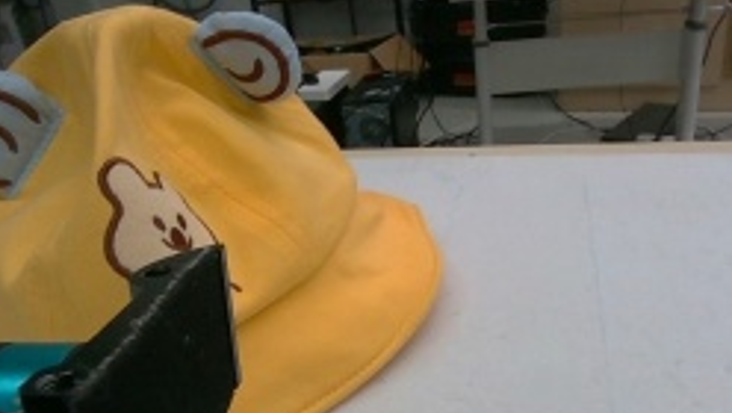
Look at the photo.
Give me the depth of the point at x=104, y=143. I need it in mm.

The point at x=104, y=143 sits about 197 mm away.

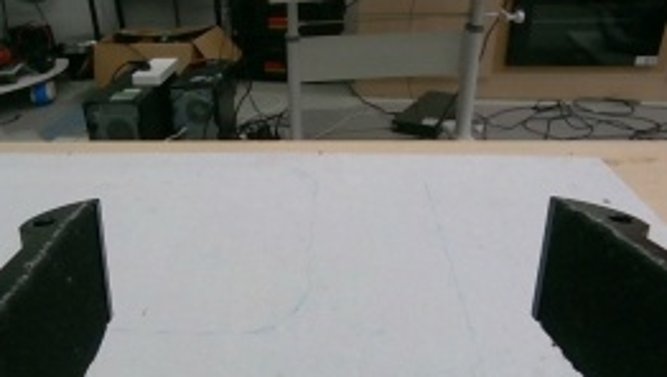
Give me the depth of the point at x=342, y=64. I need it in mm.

The point at x=342, y=64 sits about 1847 mm away.

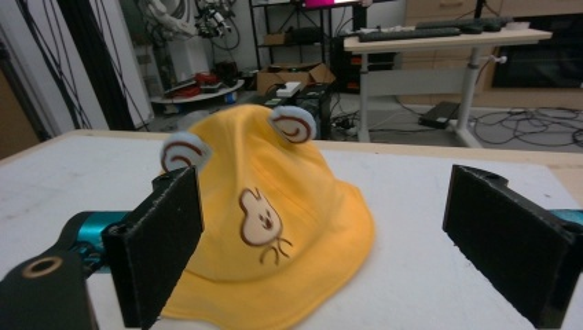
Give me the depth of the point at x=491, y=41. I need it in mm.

The point at x=491, y=41 sits about 1192 mm away.

